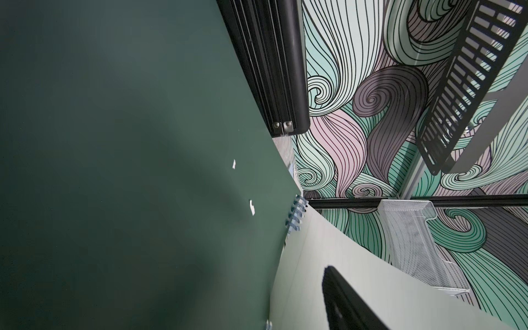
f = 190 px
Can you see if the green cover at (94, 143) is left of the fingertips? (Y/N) Y
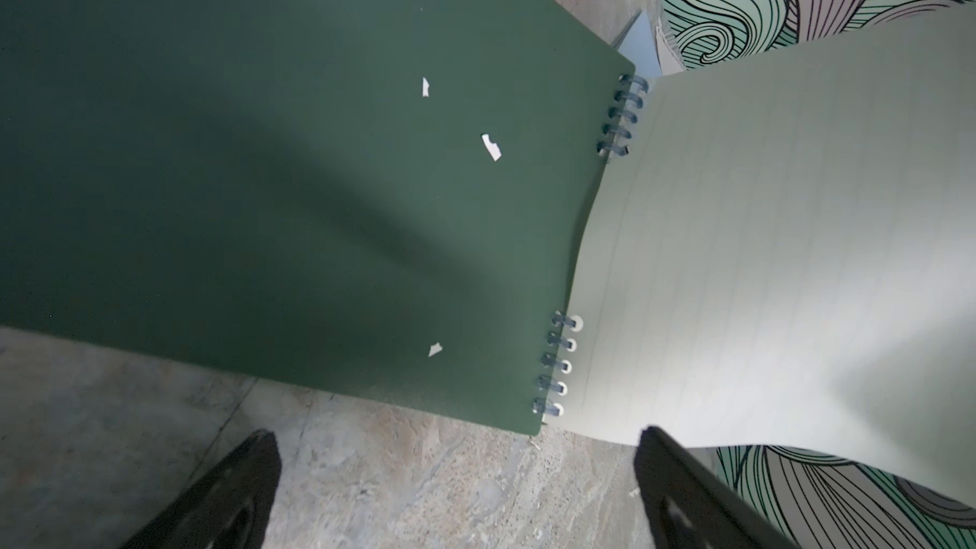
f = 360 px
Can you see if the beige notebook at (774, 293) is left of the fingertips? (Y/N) N
